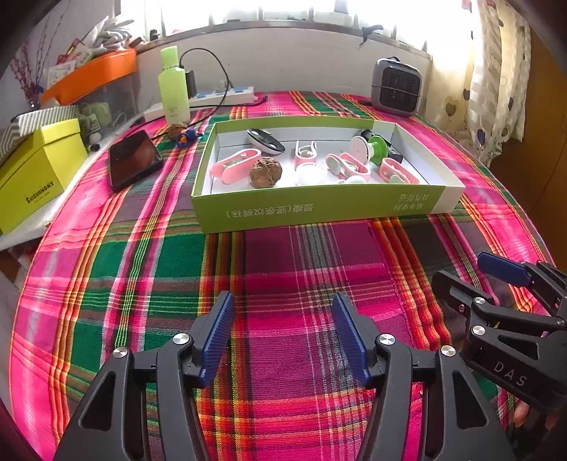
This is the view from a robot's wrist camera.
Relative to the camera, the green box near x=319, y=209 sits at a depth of 0.152 m.
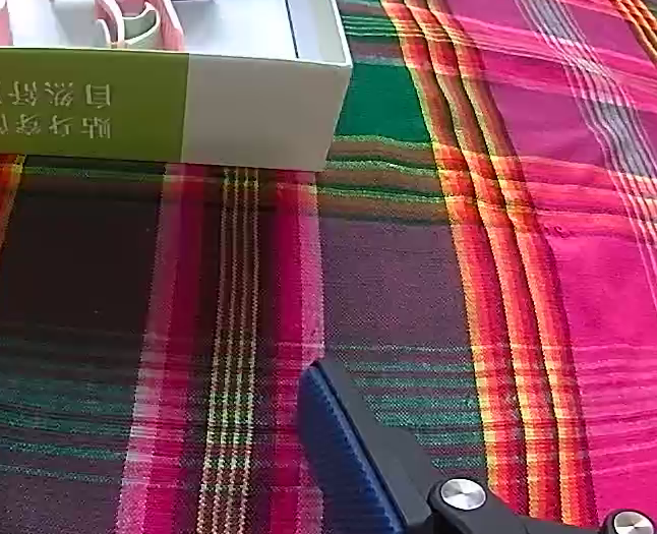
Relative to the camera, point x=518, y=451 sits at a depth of 0.135 m.
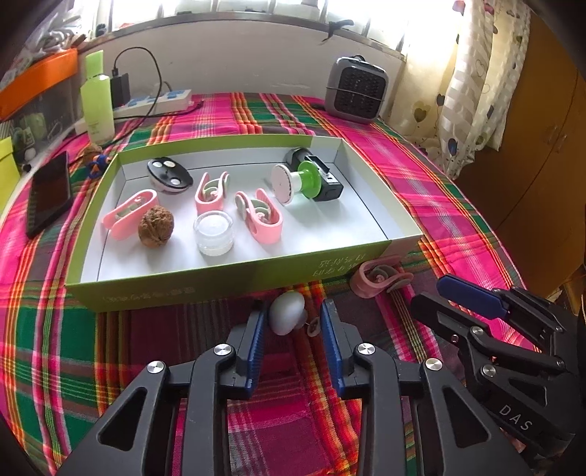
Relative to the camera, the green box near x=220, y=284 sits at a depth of 0.117 m.
